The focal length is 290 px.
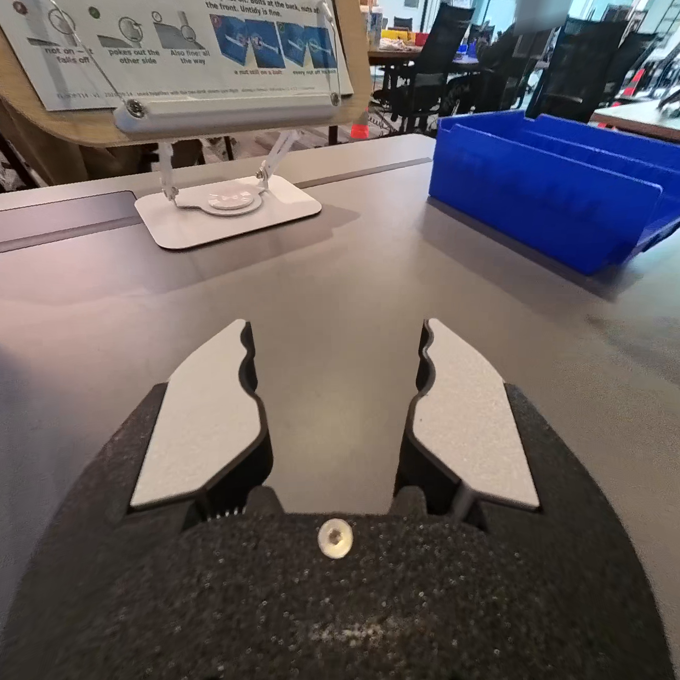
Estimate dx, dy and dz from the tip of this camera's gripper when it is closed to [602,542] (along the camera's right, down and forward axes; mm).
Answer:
(49, 47, -91)

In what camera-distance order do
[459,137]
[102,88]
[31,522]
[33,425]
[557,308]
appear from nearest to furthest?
1. [31,522]
2. [33,425]
3. [102,88]
4. [557,308]
5. [459,137]

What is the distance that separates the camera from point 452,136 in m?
0.395

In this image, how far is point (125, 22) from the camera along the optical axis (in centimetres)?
21.9

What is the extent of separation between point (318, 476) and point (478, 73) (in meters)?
4.026

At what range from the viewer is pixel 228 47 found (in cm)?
25.7

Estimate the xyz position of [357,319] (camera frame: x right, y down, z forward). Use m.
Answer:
(0.016, -0.019, 0.269)

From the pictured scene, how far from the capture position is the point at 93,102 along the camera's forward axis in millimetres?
218

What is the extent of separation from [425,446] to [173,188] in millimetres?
453

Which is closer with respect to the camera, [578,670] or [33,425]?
[578,670]

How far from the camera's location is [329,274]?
317 mm

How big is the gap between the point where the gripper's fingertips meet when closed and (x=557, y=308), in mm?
274

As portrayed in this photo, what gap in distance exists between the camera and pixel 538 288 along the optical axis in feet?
1.043

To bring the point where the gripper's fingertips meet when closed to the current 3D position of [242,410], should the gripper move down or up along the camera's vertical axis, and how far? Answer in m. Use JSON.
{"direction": "down", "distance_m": 0.029}

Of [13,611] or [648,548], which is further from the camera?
[648,548]

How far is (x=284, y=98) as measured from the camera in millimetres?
273

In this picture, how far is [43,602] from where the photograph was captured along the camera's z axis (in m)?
0.045

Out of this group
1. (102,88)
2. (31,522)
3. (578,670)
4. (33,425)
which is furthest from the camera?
(102,88)

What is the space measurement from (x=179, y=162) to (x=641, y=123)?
1937 mm

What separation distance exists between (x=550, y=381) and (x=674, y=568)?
0.119 m

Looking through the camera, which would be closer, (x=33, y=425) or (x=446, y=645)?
(x=446, y=645)

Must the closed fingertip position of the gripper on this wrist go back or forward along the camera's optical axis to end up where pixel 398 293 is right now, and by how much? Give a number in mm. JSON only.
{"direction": "forward", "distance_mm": 156}

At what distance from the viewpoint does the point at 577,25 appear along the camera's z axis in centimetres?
158.7

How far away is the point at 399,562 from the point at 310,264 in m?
0.308

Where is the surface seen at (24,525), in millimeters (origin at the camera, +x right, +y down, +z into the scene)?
(-167, 98, 151)

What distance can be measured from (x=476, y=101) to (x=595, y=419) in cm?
389.1

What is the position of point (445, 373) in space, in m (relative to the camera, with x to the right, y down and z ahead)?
(0.034, 0.011, 0.092)
